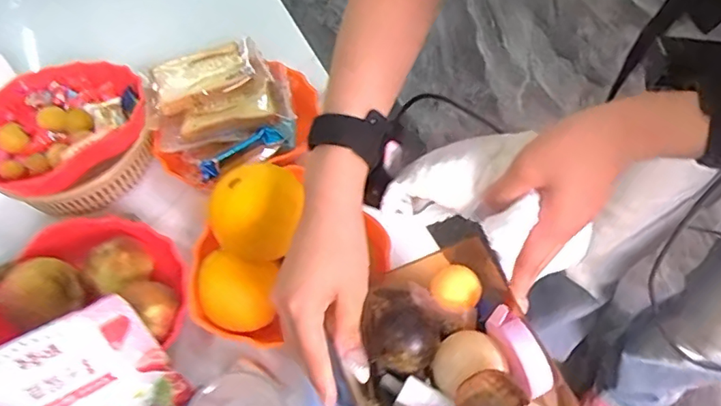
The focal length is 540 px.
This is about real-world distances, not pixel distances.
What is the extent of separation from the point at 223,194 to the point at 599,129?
31.5cm

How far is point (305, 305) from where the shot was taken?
1.179 feet

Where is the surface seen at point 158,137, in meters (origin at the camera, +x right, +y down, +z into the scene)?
(-0.249, -0.081, 0.650)

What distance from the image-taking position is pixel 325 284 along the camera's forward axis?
36.8 cm

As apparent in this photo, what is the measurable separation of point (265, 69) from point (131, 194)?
0.232 metres

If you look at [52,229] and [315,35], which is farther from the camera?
[315,35]

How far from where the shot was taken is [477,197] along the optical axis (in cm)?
39.4

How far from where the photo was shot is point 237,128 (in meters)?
0.640

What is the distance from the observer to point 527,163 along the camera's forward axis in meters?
0.349

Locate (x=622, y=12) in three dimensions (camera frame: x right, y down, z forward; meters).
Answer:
(0.746, -0.543, 1.539)

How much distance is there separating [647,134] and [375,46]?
0.184 m

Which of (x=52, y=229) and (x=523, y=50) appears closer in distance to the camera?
(x=52, y=229)

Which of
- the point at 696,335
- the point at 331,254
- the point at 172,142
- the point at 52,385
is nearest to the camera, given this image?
the point at 331,254

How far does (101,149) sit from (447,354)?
1.447ft

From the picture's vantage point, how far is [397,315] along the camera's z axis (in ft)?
1.331

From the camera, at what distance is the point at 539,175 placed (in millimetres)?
347

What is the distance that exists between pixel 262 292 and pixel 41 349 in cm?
19.6

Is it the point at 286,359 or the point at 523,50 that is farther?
the point at 523,50

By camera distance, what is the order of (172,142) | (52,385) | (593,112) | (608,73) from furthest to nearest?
(608,73) → (172,142) → (52,385) → (593,112)

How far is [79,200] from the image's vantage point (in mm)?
609

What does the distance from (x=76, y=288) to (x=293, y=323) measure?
12.68 inches

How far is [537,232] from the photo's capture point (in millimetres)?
362

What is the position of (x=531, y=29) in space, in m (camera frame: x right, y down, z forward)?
(0.479, -0.488, 1.505)
